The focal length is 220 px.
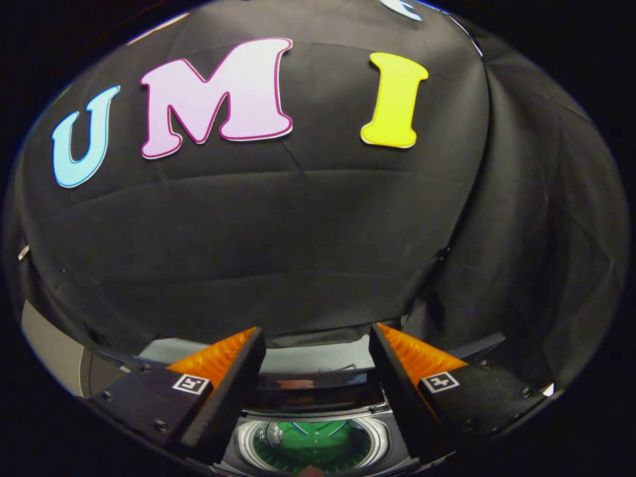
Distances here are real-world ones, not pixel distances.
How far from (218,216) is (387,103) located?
1.662ft

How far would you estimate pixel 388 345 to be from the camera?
113mm

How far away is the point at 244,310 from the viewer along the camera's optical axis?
681 millimetres

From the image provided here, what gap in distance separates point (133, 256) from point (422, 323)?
3.715 ft

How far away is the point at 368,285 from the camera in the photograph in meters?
0.716

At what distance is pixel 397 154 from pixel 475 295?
56.8cm

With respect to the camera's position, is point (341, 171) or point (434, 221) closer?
point (341, 171)

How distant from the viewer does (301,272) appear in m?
0.629

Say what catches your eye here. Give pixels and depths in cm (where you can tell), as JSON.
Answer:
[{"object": "raised lid", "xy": [314, 360], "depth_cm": 81.8}, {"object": "washing machine", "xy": [314, 397]}, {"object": "pale grey panel", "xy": [49, 344]}]

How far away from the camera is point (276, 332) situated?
2.573 ft

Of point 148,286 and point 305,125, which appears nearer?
point 305,125

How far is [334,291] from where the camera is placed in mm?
701

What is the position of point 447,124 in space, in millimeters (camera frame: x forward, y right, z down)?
(431, 348, -359)

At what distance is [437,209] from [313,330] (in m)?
0.702

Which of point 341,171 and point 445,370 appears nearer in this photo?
point 445,370

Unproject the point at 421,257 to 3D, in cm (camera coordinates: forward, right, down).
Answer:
(69.1, 35.9, 7.2)

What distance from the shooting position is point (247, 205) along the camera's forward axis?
1.595 ft

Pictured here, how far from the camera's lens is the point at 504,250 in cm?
45.7
